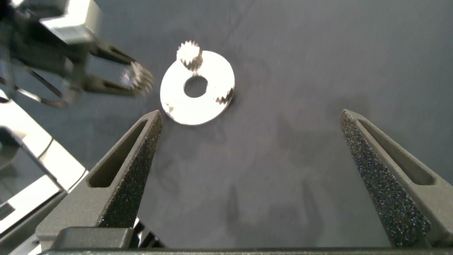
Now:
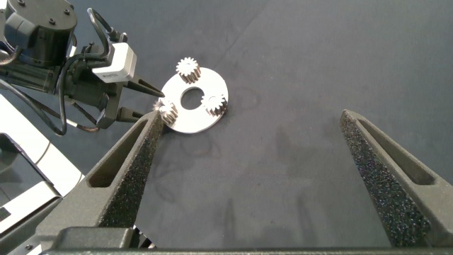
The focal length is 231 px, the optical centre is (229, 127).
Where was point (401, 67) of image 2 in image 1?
[423, 47]
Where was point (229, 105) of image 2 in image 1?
[236, 92]
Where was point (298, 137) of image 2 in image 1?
[308, 126]
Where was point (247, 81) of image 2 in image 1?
[252, 67]
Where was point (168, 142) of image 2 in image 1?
[170, 134]
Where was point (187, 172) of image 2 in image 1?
[192, 165]
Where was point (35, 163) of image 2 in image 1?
[38, 157]
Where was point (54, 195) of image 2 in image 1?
[58, 189]
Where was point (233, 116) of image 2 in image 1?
[240, 104]
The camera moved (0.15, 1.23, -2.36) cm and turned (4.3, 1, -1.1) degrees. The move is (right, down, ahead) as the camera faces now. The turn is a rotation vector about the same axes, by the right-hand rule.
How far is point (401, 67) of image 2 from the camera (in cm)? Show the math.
In image 1: (423, 47)
Lens distortion: small
With the camera's turn undone = (423, 47) rotated by (-4.3, -1, 1.1) degrees = (413, 70)
Disparity in x = 413 - 401 = 12 px
Pixels from centre = 413 - 229 = 184 px
Depth = (focal length × move right - pixels from centre × move ahead) / disparity = (231 × 0.15 - 184 × (-2.36)) / 12 = (34.65 - (-434.24)) / 12 = 468.89 / 12 = 39.1 cm
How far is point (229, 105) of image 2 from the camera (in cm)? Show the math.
In image 1: (236, 92)
Lens distortion: small
With the camera's turn undone = (236, 92) rotated by (-4.3, -1, 1.1) degrees = (232, 110)
Disparity in y = 110 - 105 = 5 px, too small to triangulate
Estimated depth ≈ 42.9 cm
